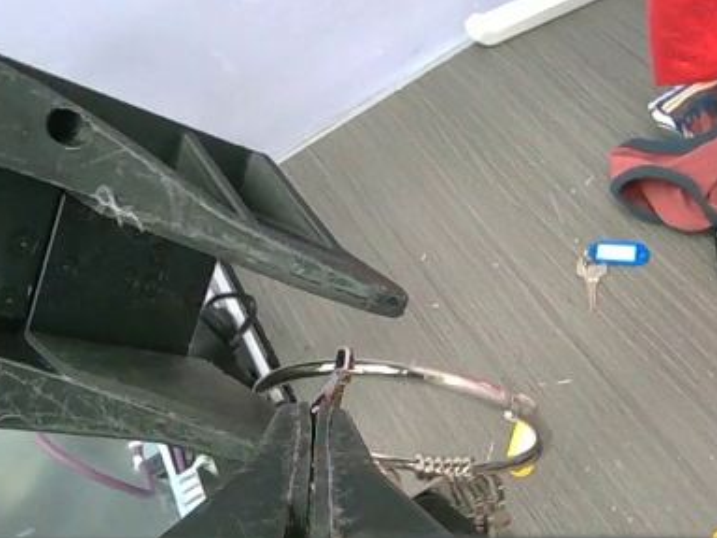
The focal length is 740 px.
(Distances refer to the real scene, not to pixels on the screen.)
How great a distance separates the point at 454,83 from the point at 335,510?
2.555 ft

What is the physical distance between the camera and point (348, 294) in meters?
0.154

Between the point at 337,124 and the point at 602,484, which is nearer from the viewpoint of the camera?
the point at 602,484

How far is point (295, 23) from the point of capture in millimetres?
810

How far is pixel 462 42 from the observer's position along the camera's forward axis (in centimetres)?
85.5

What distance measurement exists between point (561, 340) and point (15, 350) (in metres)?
0.513

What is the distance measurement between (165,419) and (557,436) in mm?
467

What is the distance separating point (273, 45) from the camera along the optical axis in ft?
2.670

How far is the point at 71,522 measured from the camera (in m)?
0.652

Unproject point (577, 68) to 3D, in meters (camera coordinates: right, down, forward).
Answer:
(0.223, -0.203, 0.776)

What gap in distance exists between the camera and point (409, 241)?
2.359ft

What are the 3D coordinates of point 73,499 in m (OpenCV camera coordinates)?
(-0.270, 0.218, 0.665)

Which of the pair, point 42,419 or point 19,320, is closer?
point 42,419

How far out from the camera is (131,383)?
16.2 cm

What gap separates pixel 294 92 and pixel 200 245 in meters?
0.735

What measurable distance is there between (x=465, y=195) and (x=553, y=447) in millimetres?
272

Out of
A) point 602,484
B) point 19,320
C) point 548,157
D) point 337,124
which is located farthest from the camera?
point 337,124

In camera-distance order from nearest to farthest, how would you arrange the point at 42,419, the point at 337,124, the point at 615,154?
the point at 42,419
the point at 615,154
the point at 337,124

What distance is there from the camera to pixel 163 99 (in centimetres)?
80.0

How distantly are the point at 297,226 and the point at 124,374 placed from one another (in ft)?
0.190

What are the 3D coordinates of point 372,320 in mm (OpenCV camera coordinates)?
(12, 48, 681)

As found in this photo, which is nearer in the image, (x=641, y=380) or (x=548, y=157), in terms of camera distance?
(x=641, y=380)

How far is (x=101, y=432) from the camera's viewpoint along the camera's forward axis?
15.7 centimetres
